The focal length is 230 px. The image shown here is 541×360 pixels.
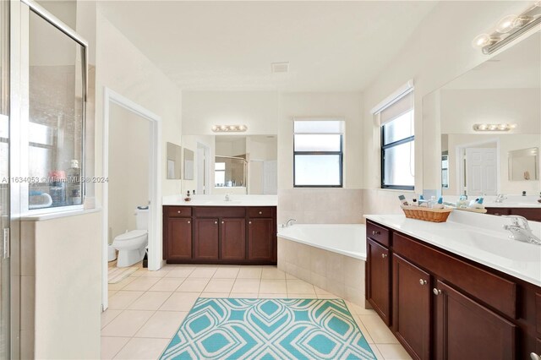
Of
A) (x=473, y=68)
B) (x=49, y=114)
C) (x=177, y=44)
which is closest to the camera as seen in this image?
(x=49, y=114)

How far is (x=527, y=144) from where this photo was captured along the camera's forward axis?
48.7 inches

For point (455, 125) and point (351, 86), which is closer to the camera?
point (455, 125)

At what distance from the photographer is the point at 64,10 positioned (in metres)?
1.50

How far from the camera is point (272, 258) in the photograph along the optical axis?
3195 millimetres

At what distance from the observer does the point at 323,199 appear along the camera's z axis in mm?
3527

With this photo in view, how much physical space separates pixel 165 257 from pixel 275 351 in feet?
7.25

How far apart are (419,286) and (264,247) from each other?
211 cm

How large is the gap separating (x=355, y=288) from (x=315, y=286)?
49 centimetres

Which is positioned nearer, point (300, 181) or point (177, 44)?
point (177, 44)

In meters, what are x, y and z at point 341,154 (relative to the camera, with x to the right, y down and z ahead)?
(1.13, -0.41, 3.66)

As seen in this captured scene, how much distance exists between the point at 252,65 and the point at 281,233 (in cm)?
215

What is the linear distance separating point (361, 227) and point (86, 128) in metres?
3.24

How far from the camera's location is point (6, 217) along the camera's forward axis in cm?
99

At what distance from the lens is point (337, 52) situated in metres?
2.52

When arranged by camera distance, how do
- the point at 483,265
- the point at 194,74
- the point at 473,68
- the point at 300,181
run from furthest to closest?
the point at 300,181, the point at 194,74, the point at 473,68, the point at 483,265

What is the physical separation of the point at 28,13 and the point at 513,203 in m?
2.72

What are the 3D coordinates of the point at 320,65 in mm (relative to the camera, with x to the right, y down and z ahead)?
(602, -1372, 2770)

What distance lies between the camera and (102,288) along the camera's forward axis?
210 centimetres

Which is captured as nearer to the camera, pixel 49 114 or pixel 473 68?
pixel 49 114

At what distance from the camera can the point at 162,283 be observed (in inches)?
105

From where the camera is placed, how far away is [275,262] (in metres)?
3.21

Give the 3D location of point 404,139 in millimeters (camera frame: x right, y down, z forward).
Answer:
(1532, -469, 2645)
